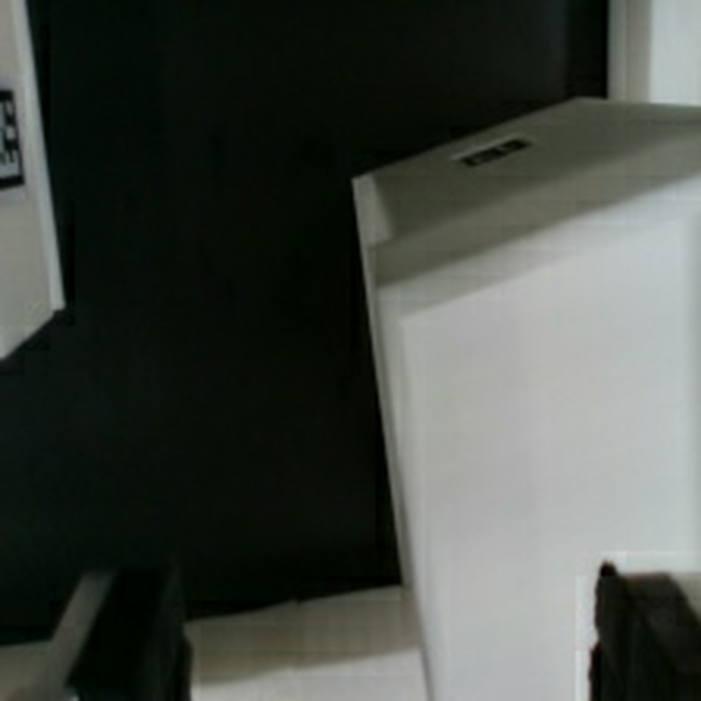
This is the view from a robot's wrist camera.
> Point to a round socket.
no round socket in this image
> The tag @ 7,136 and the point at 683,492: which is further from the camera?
the tag @ 7,136
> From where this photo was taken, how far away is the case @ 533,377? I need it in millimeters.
125 millimeters
